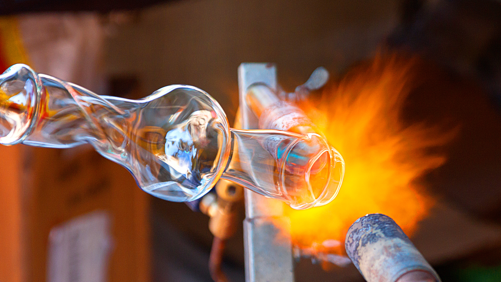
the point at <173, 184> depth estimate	231 mm
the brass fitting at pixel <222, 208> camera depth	330 mm
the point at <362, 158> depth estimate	383 mm
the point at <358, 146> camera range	390 mm
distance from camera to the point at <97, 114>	238 mm
